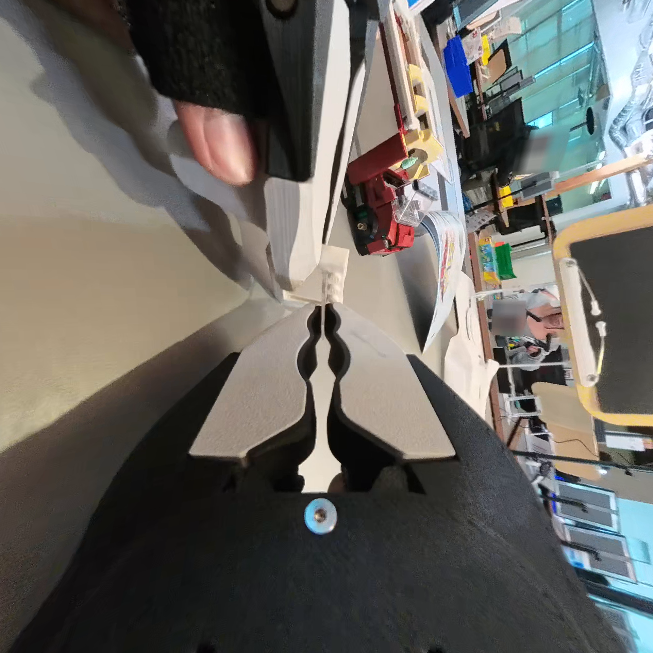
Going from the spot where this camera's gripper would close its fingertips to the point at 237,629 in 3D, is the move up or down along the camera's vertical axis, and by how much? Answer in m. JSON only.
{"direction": "down", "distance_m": 0.050}

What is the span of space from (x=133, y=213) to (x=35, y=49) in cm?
5.6

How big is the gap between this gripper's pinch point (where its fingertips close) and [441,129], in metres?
0.618

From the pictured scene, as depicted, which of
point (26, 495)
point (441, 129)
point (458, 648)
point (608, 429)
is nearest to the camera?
point (458, 648)

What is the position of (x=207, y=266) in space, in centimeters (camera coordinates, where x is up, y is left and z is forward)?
(2.9, 5.7, 13.1)

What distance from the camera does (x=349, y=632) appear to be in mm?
38

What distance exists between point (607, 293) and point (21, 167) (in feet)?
2.165

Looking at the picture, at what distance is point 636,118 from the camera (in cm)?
476.6

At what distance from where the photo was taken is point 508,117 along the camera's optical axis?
124.17 inches

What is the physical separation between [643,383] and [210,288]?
62.2 cm

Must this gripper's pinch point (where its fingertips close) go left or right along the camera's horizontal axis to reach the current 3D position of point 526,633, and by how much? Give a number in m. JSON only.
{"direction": "right", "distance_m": 0.029}

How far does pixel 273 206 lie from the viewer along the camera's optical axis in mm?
92

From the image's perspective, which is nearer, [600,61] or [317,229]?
[317,229]

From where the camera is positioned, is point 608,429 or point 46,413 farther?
point 608,429

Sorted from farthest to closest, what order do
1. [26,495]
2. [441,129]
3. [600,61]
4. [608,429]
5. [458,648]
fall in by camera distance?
[600,61]
[608,429]
[441,129]
[26,495]
[458,648]

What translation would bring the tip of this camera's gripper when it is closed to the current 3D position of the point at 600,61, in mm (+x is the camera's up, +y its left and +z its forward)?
(4513, -4661, 4522)

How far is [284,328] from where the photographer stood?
0.109 meters

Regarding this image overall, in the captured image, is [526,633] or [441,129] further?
[441,129]

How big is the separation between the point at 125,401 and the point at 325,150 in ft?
0.364

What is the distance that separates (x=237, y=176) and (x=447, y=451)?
0.097 metres

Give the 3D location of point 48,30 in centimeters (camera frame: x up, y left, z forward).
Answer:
(10.5, 9.8, 9.7)

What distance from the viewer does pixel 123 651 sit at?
36 mm

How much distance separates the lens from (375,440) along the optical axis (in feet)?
0.219

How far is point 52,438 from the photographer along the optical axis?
84mm

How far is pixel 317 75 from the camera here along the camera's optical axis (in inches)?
2.55

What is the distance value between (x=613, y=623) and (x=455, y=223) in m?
3.091

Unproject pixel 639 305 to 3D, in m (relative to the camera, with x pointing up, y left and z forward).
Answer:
(0.032, -0.490, 0.428)
